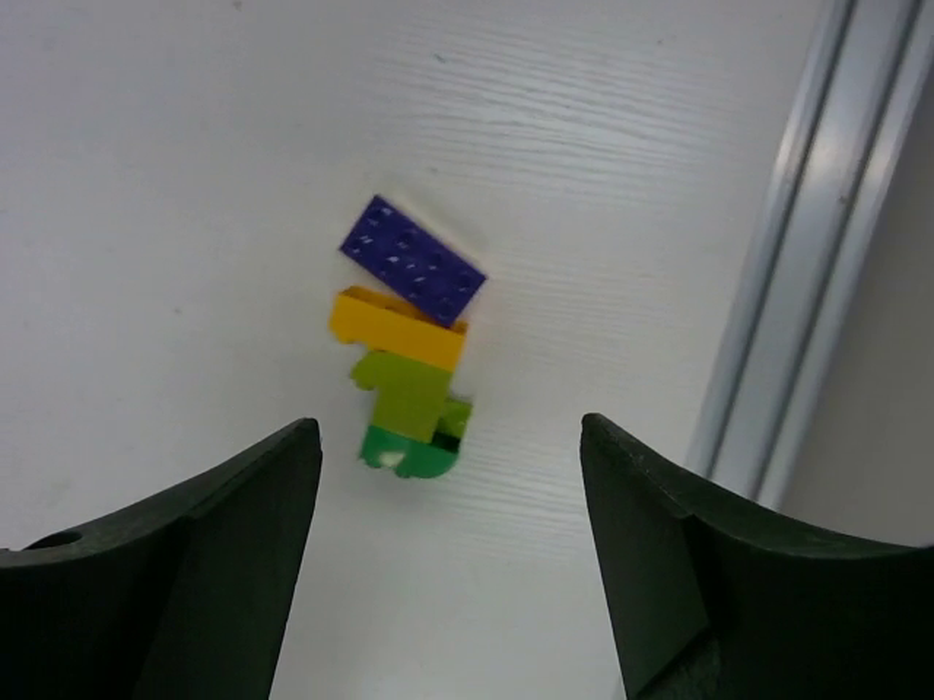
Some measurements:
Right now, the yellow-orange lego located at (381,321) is 0.13 m from the gripper tips.
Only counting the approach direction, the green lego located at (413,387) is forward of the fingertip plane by 0.08 m.
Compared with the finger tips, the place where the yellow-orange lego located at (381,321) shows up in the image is higher.
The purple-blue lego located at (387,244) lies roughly 0.13 m from the fingertips.
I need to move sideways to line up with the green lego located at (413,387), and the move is 0.02 m left.
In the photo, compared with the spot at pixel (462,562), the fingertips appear higher.
